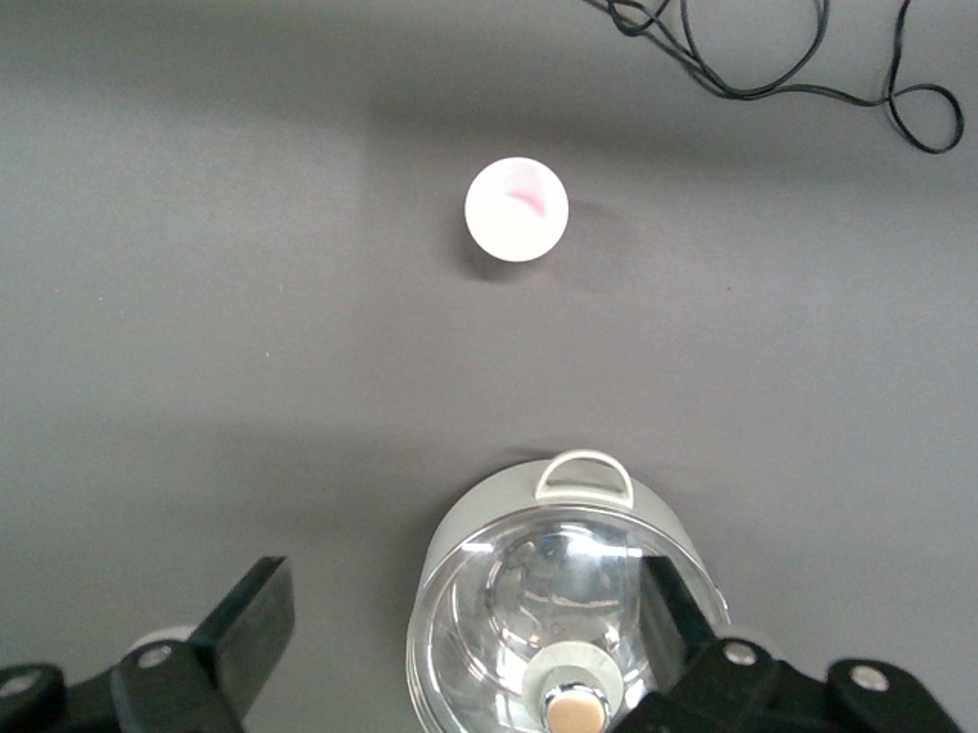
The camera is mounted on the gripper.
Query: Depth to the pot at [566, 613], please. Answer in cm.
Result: Around 53.9 cm.
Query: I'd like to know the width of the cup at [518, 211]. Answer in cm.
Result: My estimate is 8.0 cm.
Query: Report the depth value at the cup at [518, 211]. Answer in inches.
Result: Its depth is about 19.5 in.
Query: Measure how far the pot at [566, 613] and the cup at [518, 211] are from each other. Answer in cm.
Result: 36.1 cm
